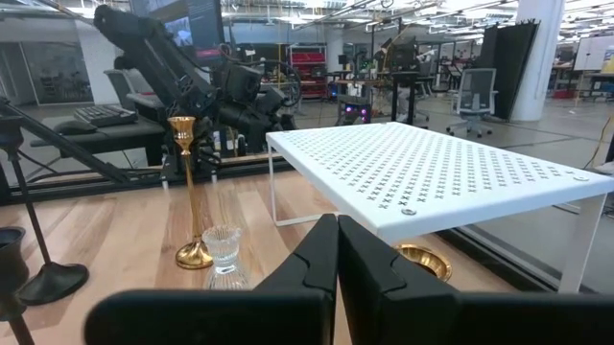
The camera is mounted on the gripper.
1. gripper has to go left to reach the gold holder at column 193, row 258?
yes
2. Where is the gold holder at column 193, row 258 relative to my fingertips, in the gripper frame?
left: 16.4 cm, down: 19.4 cm, forward: 25.2 cm
